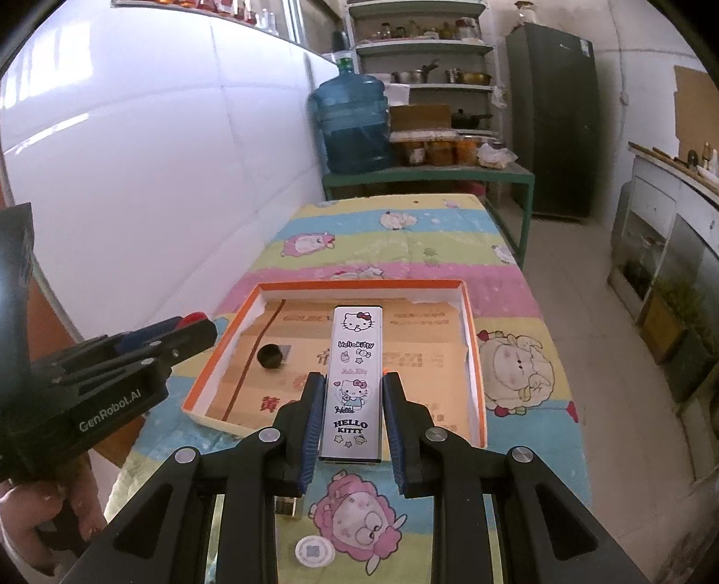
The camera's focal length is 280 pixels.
How far from the camera would you say the black round cap at column 271, row 354 is? Report lengths in metres. No need to be exact.
=> 0.31 meters
Looking at this photo, what's the depth of the long white Hello Kitty case at column 355, row 359? Report lengths in metres. No need to be exact.
=> 0.12 meters
Which sits further from the lens, pixel column 360, row 469 or pixel column 573, row 226?
=> Pixel column 573, row 226
Is pixel column 291, row 434 or is pixel column 493, row 105 the farther one from the camera?
=> Pixel column 493, row 105
Pixel column 160, row 214 — depth? Report lengths in metres. No need to be exact.
=> 0.32 meters
So how far away from us is pixel column 400, row 460 in this picture? Report lengths in metres. No need to be exact.
=> 0.07 meters
What's the length of the vector from pixel column 360, row 469 to the black round cap at column 271, row 354? Report lengths in metres. No need to be exact.
=> 0.17 meters
Distance of pixel column 263, row 422 from the lens? Report lengths in metres. No need to be exact.
=> 0.26 meters
